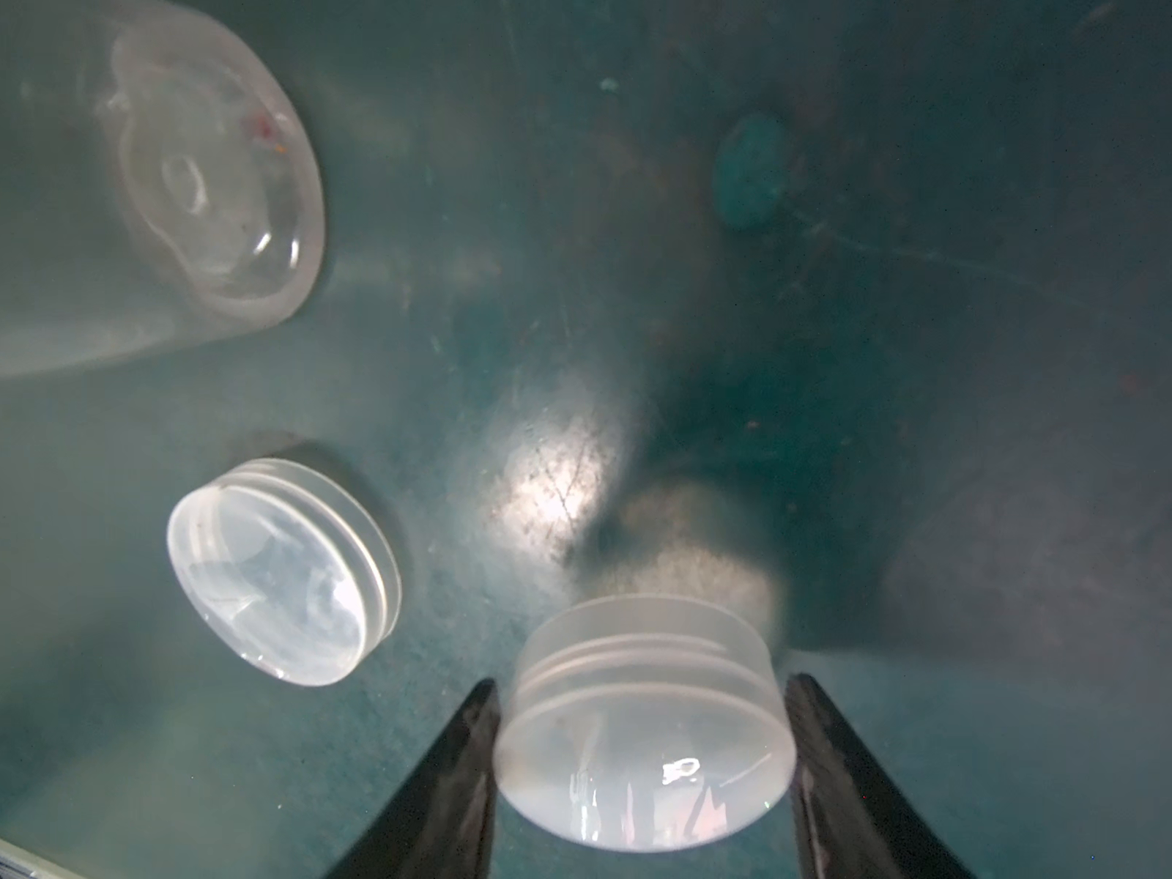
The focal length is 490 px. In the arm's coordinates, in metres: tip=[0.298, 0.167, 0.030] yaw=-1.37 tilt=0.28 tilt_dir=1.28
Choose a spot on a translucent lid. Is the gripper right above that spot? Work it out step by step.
Translucent lid: at (645, 731)
Where the gripper would land: (641, 708)
Offset right in the picture ≈ 0.005 m
Offset up in the picture ≈ 0.012 m, ignoring height (the point only appears below the landing spot because of the viewpoint)
Picture right, in the arm's axes = (cos(yaw), sin(yaw)) = (cos(-1.37), sin(-1.37)) = (0.199, -0.980)
Picture up, in the arm's axes = (-sin(yaw), cos(yaw)) = (0.980, 0.199)
Move = offset right × picture right + offset up × picture up = 0.005 × (0.199, -0.980) + 0.012 × (0.980, 0.199) = (0.013, -0.003) m
Target = tip + move = (0.298, 0.167) + (0.013, -0.003) = (0.311, 0.164) m
Distance to move = √(0.013² + (-0.003)²) = 0.013 m
Lined up (within 0.02 m)? 0.013 < 0.02, so yes
